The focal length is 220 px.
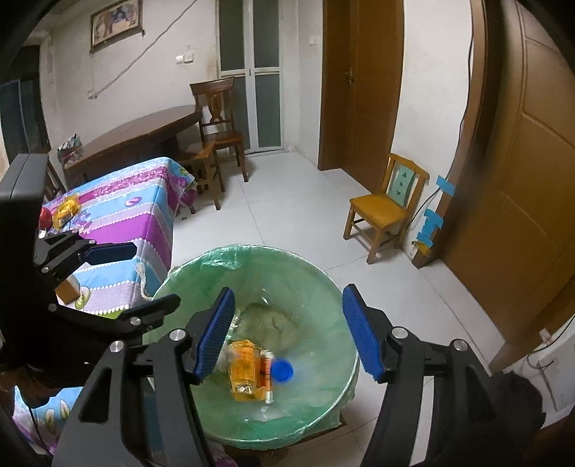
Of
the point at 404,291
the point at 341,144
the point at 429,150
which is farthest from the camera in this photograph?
the point at 341,144

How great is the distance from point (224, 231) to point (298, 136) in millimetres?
1494

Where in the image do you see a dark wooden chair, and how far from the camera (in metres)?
(219, 122), 1.797 metres

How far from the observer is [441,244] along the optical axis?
102.5 centimetres

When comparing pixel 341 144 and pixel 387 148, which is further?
pixel 341 144

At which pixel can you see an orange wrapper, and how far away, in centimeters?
[248, 370], 26.5 centimeters

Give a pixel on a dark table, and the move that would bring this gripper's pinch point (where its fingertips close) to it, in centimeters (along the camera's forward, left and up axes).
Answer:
(144, 137), offset (72.0, 72.8, 54.0)

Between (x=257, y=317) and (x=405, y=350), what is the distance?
29.2 cm

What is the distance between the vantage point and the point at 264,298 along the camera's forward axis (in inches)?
12.75

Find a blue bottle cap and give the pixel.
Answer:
[282,370]

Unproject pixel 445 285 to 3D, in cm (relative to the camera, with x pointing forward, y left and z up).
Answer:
(100.3, -88.1, -27.3)

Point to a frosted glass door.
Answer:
(259, 72)

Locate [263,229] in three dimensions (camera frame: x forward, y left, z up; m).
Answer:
(1.387, 0.159, 0.051)

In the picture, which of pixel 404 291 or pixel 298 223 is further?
pixel 298 223

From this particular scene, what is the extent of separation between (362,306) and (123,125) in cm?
226.2

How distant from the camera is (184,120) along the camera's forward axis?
1063 mm

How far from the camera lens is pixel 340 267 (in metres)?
1.144

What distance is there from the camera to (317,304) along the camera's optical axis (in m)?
0.274

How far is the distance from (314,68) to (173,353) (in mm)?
2130

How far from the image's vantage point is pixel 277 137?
2.335m

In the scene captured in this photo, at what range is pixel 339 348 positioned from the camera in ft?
0.733

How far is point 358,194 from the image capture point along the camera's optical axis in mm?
1693
